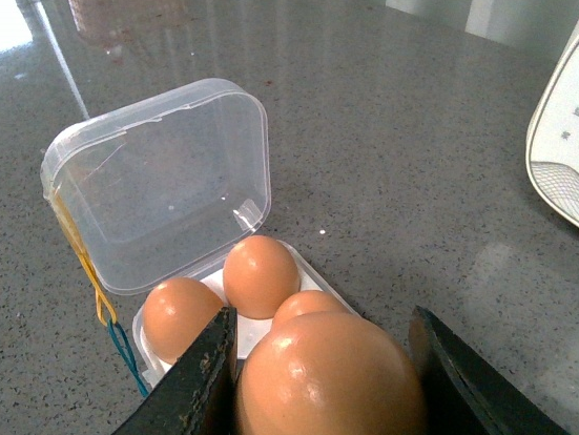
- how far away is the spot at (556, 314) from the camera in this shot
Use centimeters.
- 24.5cm.
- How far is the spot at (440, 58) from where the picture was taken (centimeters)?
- 53.0cm.
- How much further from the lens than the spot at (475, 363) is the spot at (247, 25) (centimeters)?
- 58.9cm.
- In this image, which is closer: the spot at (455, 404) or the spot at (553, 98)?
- The spot at (455, 404).
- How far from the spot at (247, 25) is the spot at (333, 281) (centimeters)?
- 53.0cm.
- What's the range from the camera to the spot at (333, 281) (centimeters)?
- 27.7cm.
